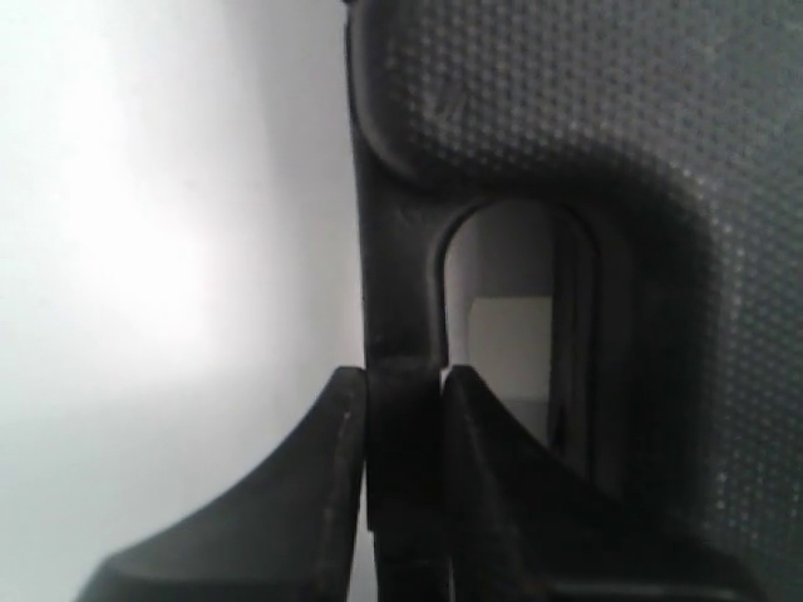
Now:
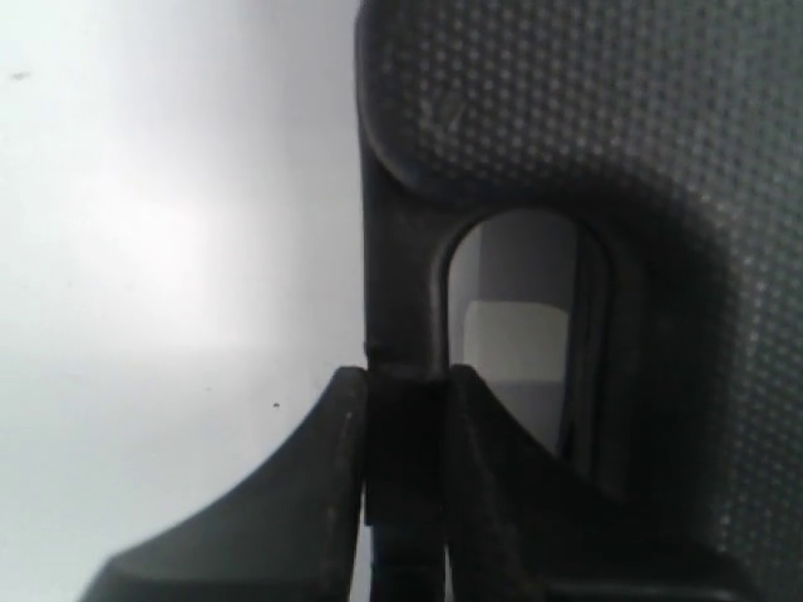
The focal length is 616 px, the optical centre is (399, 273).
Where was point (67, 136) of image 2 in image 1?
out of view
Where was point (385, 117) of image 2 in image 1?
moved
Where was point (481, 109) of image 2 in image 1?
moved
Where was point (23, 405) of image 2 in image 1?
out of view
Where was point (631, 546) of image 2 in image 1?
on the gripper
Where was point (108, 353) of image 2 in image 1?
out of view
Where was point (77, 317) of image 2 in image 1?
out of view
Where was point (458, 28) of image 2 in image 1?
moved
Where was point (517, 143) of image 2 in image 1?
moved
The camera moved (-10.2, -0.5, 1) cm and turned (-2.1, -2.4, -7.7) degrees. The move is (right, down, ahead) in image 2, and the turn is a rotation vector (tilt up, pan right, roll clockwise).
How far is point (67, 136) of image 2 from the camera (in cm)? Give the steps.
Same point in image 1: out of view, so can't triangulate
Depth by eye ≈ 13.7 cm
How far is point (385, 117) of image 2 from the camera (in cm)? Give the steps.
Same point in image 1: it moved, so can't triangulate
Depth by eye ≈ 8.8 cm
